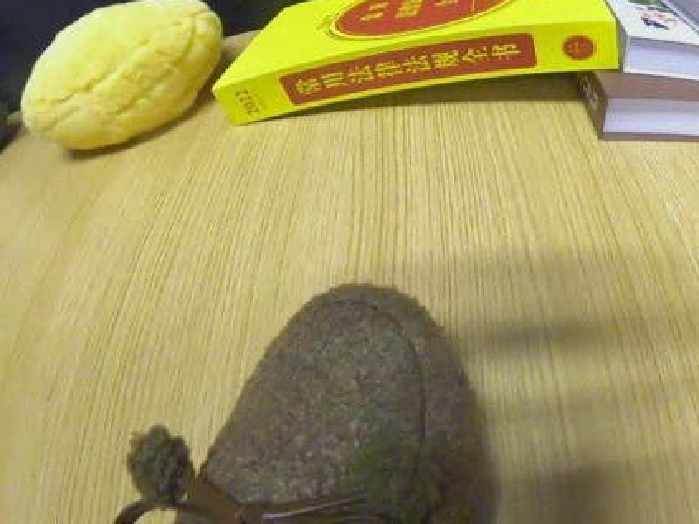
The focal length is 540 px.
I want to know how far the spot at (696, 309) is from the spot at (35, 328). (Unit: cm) approximately 34.3 centimeters
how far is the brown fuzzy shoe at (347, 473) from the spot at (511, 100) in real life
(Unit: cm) approximately 26.2 centimeters
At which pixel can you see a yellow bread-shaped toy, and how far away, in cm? (121, 70), 33.4 centimeters
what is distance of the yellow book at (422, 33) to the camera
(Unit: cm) approximately 28.4 centimeters
